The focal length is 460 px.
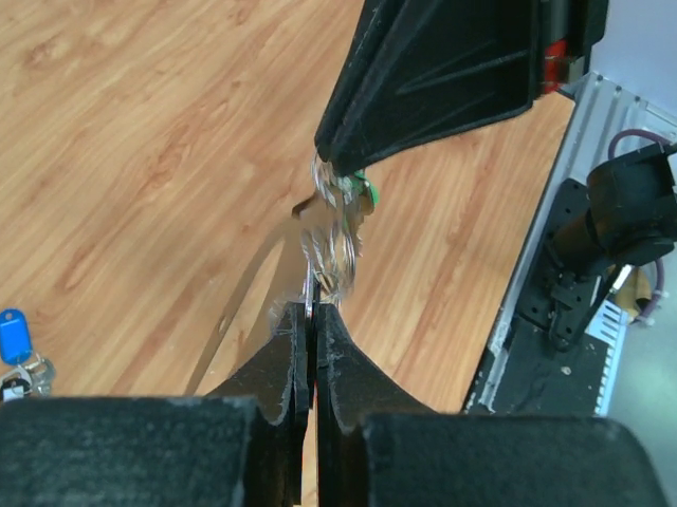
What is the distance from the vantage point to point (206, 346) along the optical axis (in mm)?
392

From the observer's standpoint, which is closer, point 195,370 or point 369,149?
point 369,149

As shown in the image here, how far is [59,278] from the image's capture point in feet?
1.264

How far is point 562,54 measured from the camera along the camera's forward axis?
172 millimetres

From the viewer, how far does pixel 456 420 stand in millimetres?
33

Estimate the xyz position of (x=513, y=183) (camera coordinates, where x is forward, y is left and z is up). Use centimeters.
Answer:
(55.1, -20.6, 8.3)

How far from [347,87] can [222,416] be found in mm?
162

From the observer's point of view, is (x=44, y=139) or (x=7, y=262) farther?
(x=44, y=139)

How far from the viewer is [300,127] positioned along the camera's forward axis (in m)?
0.511

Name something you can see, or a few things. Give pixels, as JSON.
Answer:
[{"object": "keyring", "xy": [332, 248]}, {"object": "green tag", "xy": [369, 193]}]

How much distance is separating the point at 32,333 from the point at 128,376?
0.087 m

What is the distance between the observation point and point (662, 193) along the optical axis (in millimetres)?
382

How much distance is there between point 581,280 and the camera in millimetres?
496

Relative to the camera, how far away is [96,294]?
38.7 cm

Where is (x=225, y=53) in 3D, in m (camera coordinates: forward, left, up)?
(0.529, 0.132, 0.235)

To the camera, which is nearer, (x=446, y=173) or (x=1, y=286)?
(x=1, y=286)

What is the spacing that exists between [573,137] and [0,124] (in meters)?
0.659

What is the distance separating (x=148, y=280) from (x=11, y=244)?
123 millimetres
